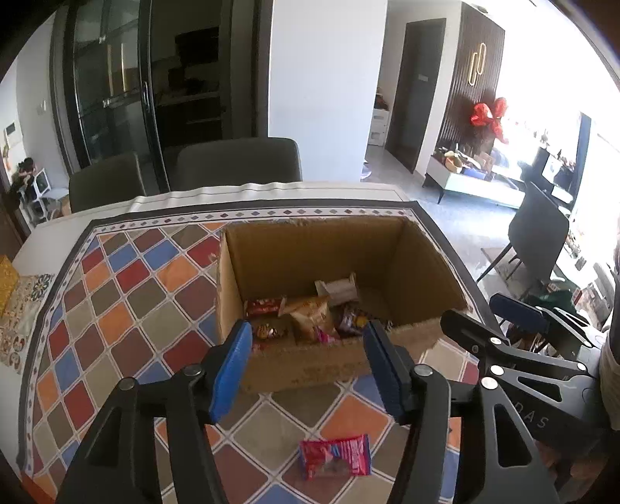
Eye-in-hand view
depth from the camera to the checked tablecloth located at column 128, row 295 Maybe 34.7 centimeters.
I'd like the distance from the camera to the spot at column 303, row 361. The depth is 18.8 centimeters.
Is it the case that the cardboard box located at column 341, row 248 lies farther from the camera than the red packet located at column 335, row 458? yes
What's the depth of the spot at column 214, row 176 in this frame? 61.6 centimeters or so.
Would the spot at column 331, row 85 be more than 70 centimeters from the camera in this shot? yes
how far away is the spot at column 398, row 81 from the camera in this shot That's 237.8 centimeters.
